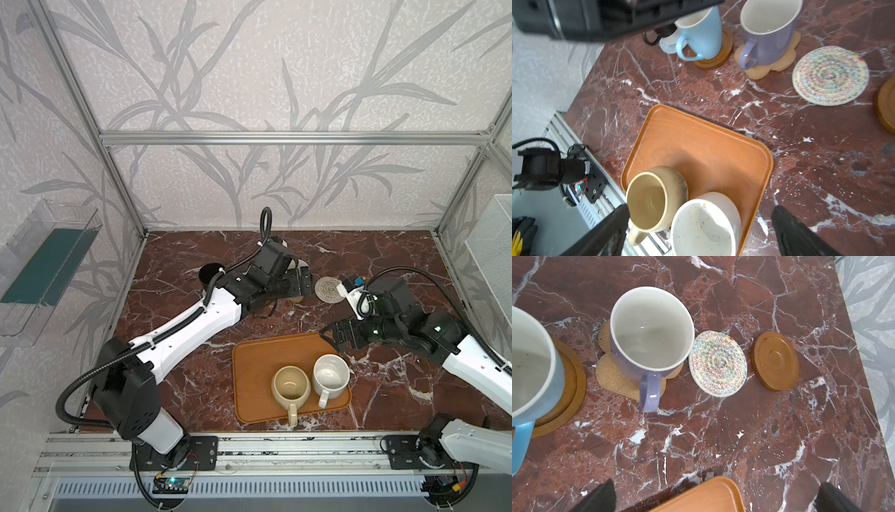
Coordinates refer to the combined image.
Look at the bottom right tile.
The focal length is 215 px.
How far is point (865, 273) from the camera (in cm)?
60.7
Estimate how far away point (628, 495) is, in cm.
26.1
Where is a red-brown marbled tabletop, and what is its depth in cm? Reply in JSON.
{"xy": [708, 447], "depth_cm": 32.0}
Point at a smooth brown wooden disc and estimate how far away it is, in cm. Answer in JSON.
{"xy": [774, 361], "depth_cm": 41.0}
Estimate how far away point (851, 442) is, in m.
0.468
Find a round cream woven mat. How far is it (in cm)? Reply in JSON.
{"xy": [718, 363], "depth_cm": 35.3}
